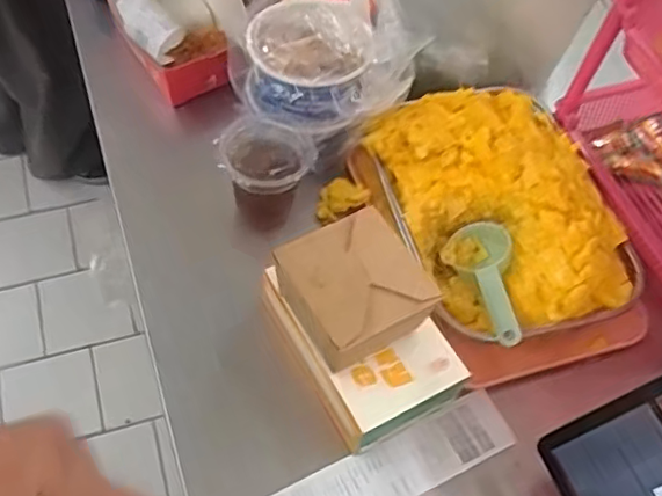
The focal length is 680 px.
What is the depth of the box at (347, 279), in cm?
55.4
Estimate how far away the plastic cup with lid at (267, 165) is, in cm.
67.8
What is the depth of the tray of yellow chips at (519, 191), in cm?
66.8
